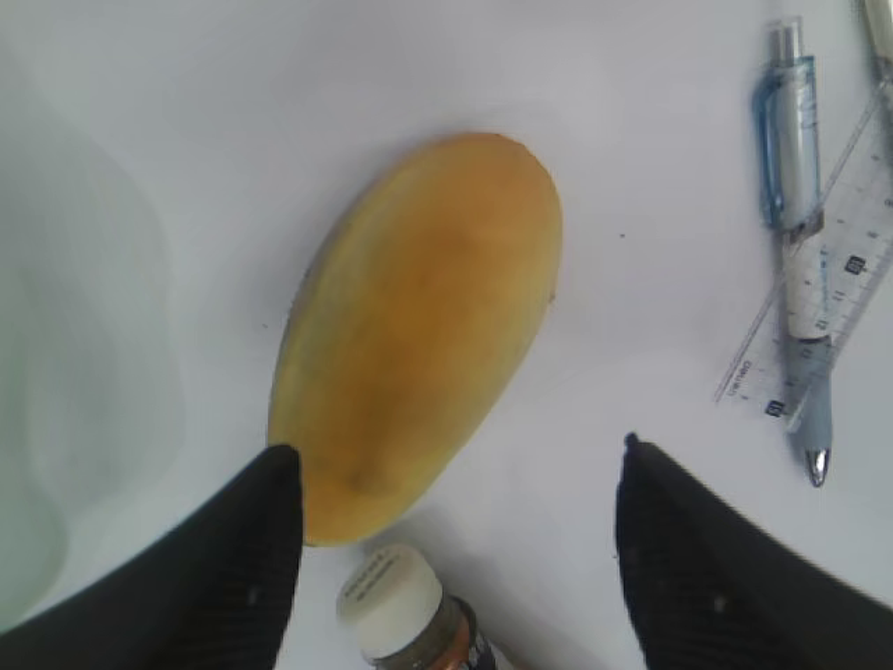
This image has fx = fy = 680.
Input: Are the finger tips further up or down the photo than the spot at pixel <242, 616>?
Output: up
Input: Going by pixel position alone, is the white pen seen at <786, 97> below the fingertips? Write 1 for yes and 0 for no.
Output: 0
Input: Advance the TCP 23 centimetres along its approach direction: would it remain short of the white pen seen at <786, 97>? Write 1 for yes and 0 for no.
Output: 0
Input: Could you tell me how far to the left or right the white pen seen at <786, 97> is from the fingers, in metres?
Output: right 0.092
